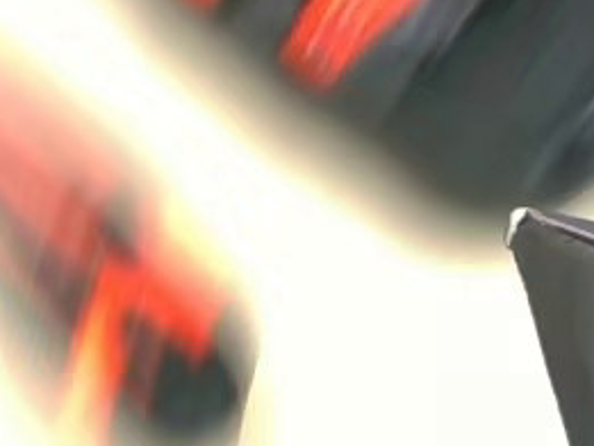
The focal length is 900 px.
From the lens, the surface at <199, 142> is about 8.3 inches away.
From the lens, the knife at <64, 249> is about 7.0 inches away.
From the lens, the surface at <5, 249> is about 7.2 inches away.
